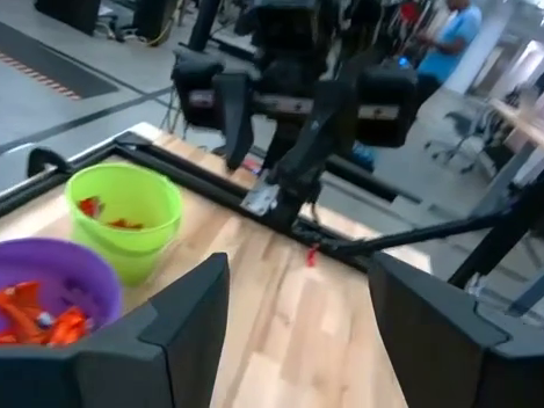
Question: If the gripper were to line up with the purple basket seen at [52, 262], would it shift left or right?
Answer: left

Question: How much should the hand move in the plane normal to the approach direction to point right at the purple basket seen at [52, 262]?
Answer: left by 9.5 inches, then down by 5.6 inches

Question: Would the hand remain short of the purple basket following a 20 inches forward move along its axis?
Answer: no

